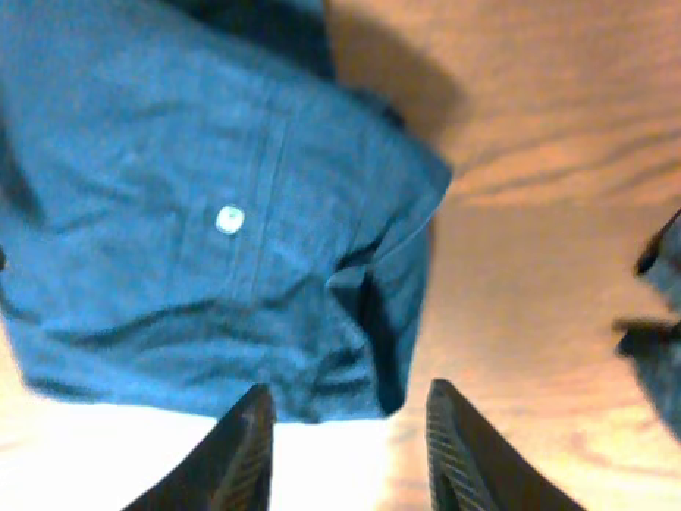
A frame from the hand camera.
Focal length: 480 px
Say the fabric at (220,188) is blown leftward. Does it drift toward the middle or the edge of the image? The edge
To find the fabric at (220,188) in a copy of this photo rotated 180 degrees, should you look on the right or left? Right
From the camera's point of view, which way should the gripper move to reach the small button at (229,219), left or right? Left
